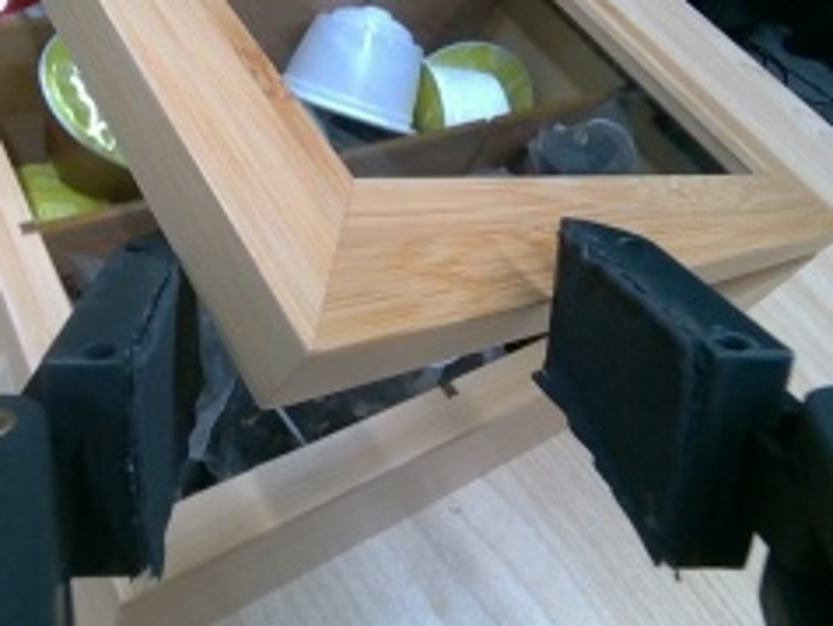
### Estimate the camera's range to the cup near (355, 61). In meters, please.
0.239

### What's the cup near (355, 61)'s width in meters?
0.039

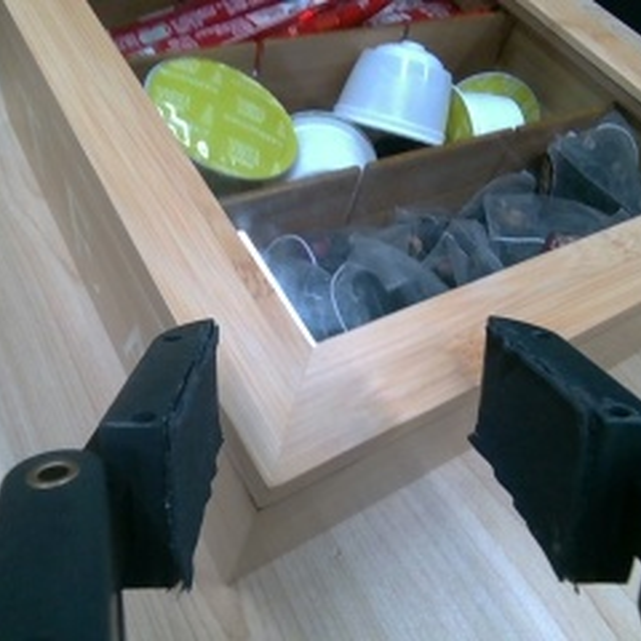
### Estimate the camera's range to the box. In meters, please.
0.118

